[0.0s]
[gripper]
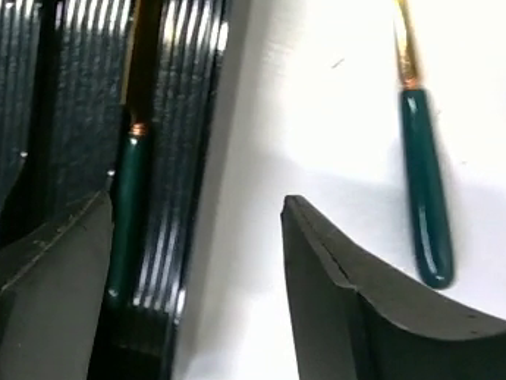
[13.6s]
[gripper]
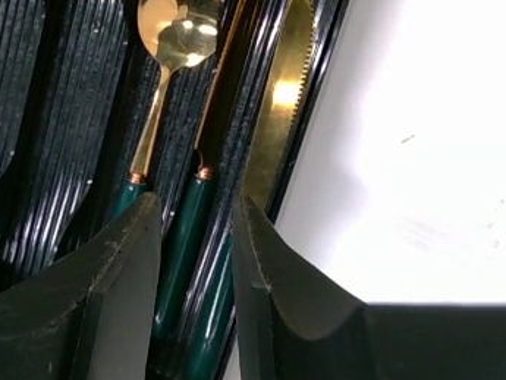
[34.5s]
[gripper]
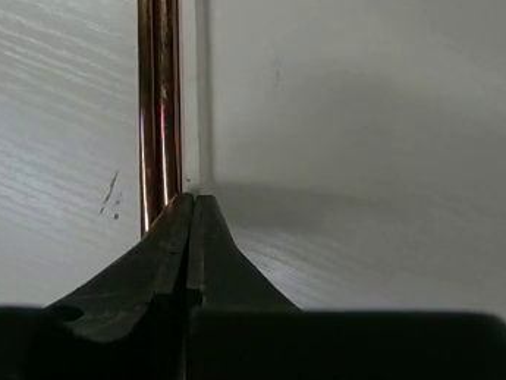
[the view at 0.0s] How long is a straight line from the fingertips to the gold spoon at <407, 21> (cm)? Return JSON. {"answer_cm": 13.8}
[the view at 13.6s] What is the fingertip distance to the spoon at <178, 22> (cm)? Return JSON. {"answer_cm": 10.6}
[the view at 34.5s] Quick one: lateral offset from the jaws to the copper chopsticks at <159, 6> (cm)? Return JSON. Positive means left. {"left_cm": 0.9}
